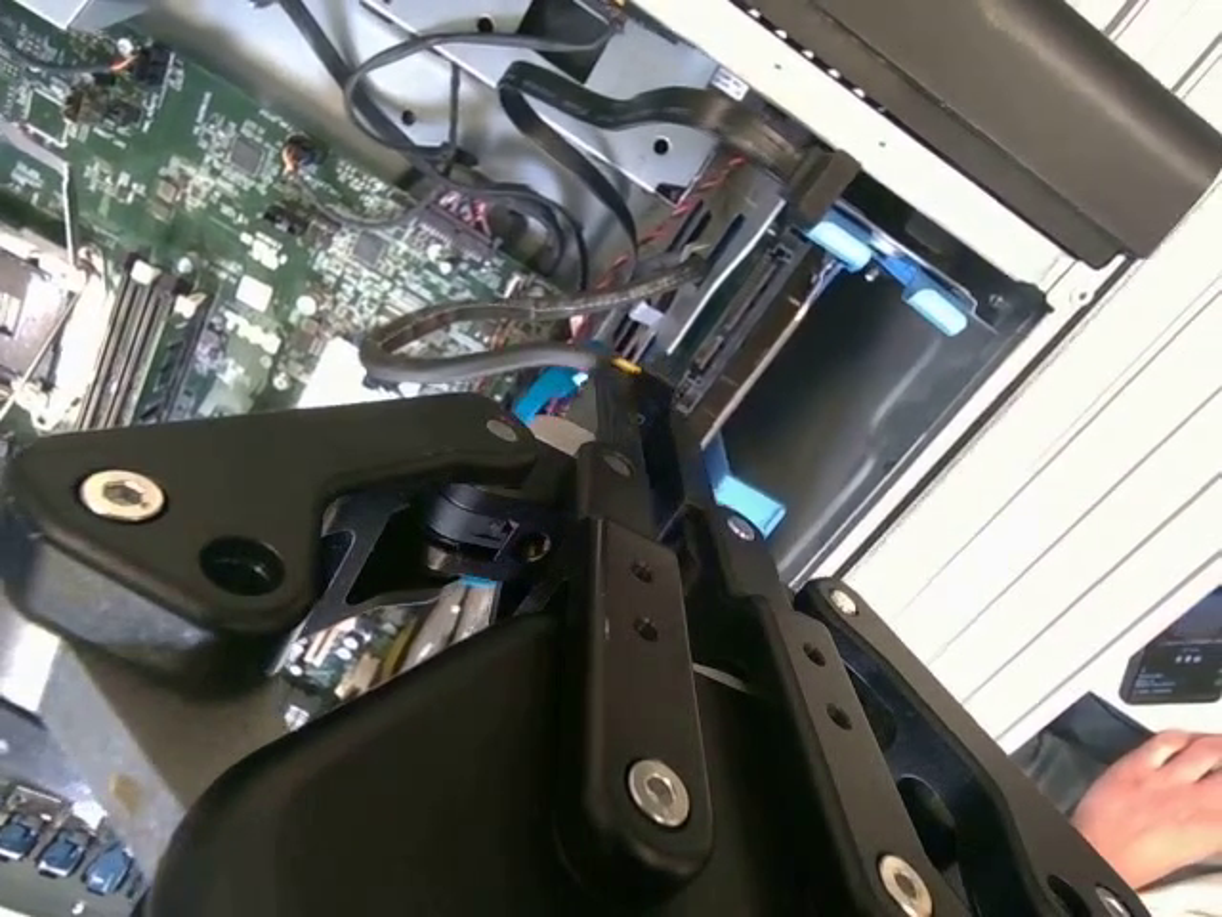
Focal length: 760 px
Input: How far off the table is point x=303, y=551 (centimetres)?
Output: 27.0 cm
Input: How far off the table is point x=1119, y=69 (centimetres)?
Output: 15.2 cm
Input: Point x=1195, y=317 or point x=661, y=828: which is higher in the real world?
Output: point x=661, y=828
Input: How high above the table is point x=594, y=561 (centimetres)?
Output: 25.5 cm
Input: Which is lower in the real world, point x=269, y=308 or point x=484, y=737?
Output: point x=269, y=308
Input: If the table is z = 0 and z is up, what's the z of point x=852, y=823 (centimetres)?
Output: 28.5 cm
